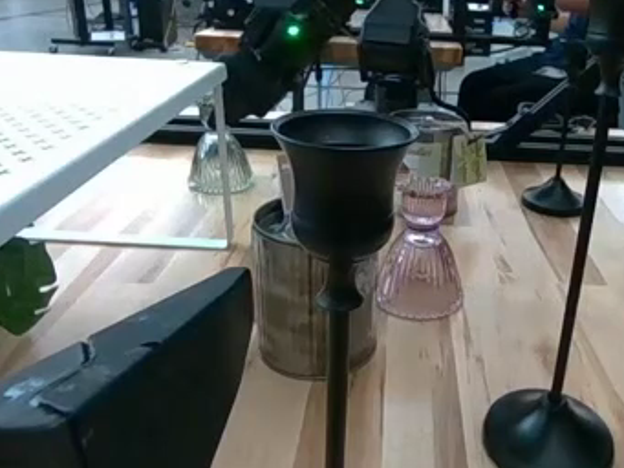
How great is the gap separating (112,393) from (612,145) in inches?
29.78

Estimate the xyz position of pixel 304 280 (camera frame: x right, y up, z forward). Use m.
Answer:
(-0.003, -0.026, 0.342)

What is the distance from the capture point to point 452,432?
320 mm

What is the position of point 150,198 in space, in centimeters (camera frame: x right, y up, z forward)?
(-15.8, 3.7, 62.7)

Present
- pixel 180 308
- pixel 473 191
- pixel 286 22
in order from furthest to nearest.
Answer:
1. pixel 473 191
2. pixel 286 22
3. pixel 180 308

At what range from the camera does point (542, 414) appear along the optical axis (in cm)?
30.1

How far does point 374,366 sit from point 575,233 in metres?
0.273

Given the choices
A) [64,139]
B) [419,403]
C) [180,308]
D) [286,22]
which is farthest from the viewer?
[286,22]

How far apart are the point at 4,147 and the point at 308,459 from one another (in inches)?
8.03

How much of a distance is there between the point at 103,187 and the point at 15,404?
623 millimetres

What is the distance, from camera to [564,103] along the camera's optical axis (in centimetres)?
65.8

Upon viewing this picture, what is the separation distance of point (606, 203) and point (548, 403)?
36.2cm

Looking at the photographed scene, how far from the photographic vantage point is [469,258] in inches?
19.43

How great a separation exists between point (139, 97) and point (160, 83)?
0.040 meters

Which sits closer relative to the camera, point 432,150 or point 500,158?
point 432,150

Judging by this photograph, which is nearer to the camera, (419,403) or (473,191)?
(419,403)

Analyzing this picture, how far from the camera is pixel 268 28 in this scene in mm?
499

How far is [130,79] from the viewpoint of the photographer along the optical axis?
0.408 meters

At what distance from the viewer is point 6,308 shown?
351 millimetres

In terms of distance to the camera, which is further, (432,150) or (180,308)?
(432,150)

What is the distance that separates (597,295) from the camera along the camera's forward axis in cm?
43.1

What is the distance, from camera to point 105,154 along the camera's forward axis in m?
0.298

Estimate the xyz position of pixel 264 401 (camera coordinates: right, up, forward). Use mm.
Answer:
(-26, -95, 350)
